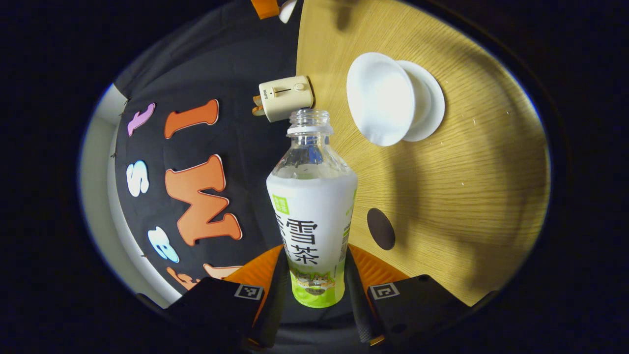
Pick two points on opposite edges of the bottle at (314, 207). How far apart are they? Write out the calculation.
Physical span ≈ 4.7 cm
Edge pixels: (276, 217), (354, 198)
Span in the image = √((354 − 276)² + (217 − 198)²) = 80 px
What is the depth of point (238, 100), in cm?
52.8
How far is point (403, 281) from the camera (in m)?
0.060
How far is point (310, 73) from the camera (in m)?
0.354
